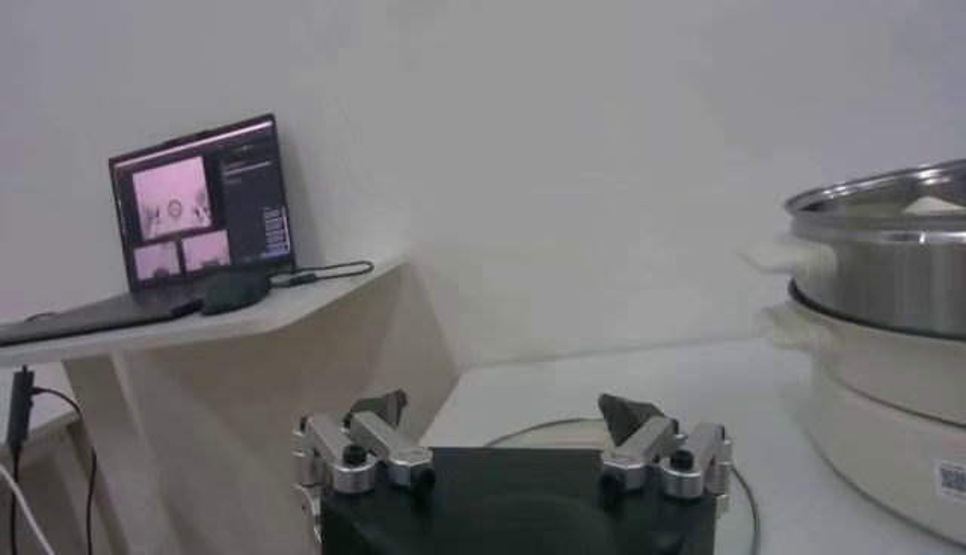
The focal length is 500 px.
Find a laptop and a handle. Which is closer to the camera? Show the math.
Laptop: pixel (199, 186), depth ≈ 84.0 cm
Handle: pixel (796, 257), depth ≈ 35.6 cm
Depths: 35.6 < 84.0
Closer: handle
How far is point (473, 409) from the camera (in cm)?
65.8
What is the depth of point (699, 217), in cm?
68.6
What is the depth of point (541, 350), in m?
0.78
